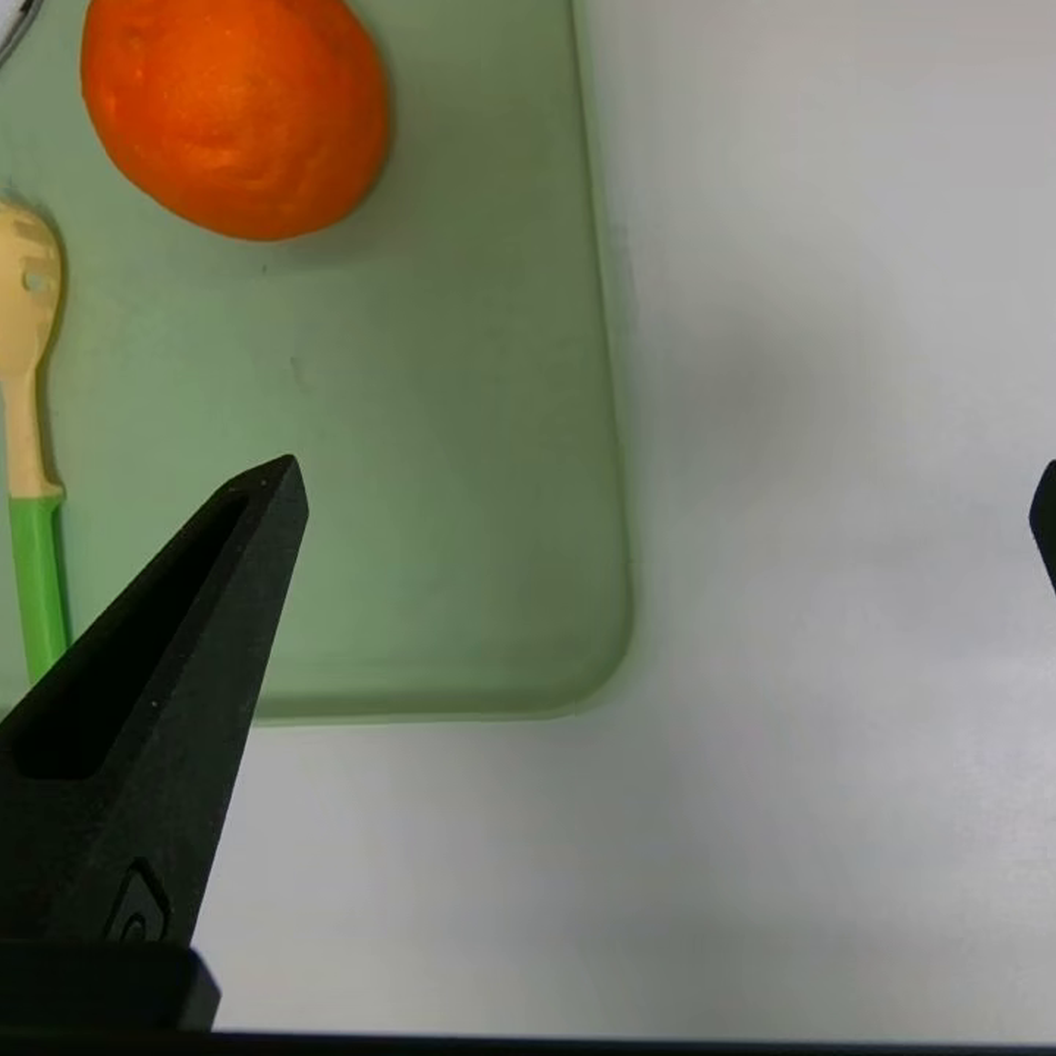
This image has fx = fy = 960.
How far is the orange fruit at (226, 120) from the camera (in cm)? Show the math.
Real size ≈ 7.6 cm
Endpoints: (93, 120), (389, 120)
Size in the image = 389 - 93 = 296 px
Depth = focal length × real size / size in the image = 960 × 7.6 / 296 = 24.6 cm
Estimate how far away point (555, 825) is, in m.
0.300
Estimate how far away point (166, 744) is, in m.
0.077
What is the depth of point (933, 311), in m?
0.258
